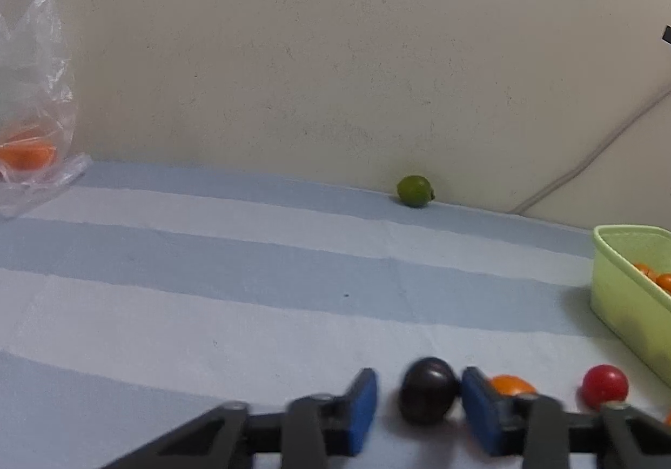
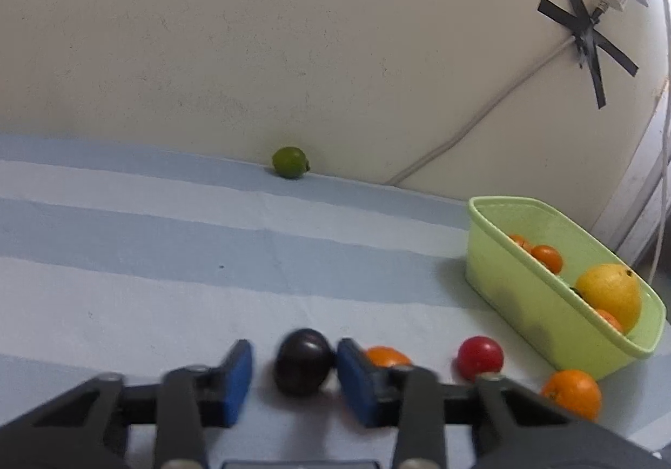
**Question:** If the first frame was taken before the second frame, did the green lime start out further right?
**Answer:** Yes.

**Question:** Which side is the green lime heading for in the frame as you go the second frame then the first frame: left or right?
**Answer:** Right.

